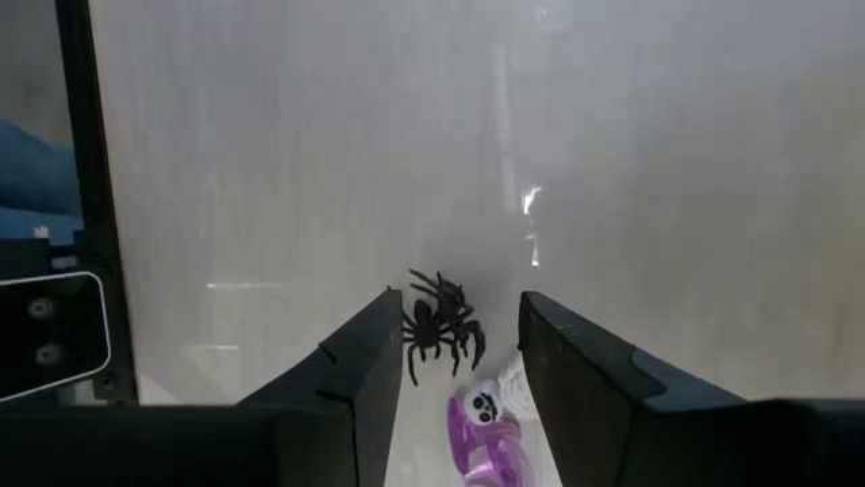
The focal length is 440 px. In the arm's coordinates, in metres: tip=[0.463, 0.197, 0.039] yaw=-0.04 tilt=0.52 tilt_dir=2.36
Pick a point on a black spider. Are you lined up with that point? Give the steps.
Black spider: at (454, 310)
Where the gripper would land: (503, 298)
Error right in the picture ≈ -0.016 m
Error up in the picture ≈ -0.005 m
Picture right, in the arm's axes = (cos(yaw), sin(yaw)) = (cos(-0.04), sin(-0.04)) = (0.999, -0.040)
Picture up, in the arm's axes = (-sin(yaw), cos(yaw)) = (0.040, 0.999)
Move = error right × picture right + error up × picture up = -0.016 × (0.999, -0.040) + (-0.005) × (0.040, 0.999) = (-0.016, -0.004) m
Target = tip + move = (0.463, 0.197) + (-0.016, -0.004) = (0.447, 0.193) m
Length of the move = √((-0.016)² + (-0.004)²) = 0.016 m
Lined up (within 0.02 m)? 0.016 < 0.02, so yes
